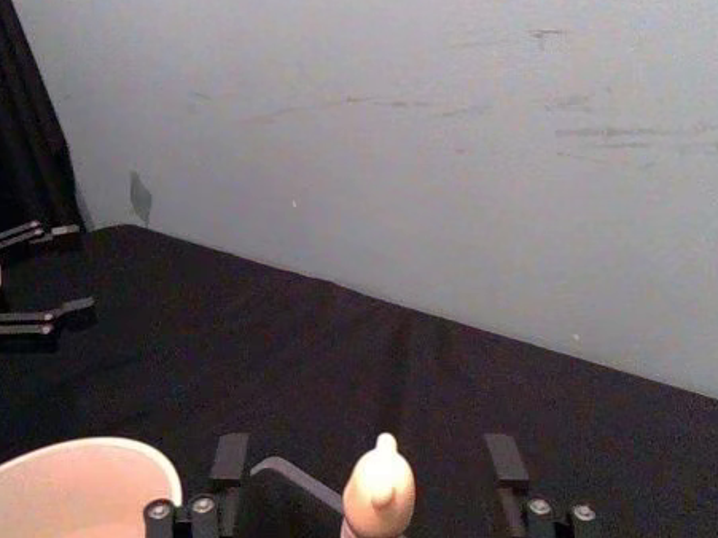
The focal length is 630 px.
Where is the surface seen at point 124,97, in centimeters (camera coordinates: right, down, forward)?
(-29.3, -21.4, 76.9)

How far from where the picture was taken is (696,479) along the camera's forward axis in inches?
12.92

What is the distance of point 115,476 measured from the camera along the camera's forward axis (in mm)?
313

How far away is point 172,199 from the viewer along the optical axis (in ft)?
2.59

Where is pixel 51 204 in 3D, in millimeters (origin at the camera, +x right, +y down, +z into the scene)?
(-491, -103, 979)

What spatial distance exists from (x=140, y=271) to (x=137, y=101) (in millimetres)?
210

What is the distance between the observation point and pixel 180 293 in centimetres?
64.3

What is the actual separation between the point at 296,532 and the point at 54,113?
0.92 metres

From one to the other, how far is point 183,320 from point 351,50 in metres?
0.29

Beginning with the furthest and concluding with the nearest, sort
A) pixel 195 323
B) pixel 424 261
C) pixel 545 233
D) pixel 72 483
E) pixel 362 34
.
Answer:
1. pixel 195 323
2. pixel 424 261
3. pixel 362 34
4. pixel 545 233
5. pixel 72 483

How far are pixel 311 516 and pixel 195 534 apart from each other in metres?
0.07

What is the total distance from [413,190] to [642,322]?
0.19 meters

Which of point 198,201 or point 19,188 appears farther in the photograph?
point 19,188

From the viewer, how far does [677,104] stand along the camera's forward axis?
1.112 ft

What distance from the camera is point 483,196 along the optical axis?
45.2cm

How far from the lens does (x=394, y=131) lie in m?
0.49

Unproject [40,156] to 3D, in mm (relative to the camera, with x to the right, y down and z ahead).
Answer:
(-493, -174, 947)

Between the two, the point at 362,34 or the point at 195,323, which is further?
the point at 195,323

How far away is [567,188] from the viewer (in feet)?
1.33

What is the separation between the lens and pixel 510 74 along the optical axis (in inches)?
15.69

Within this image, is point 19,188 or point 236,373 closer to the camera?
point 236,373

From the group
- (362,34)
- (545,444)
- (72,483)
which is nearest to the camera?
(72,483)

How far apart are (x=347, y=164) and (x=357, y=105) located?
0.06m
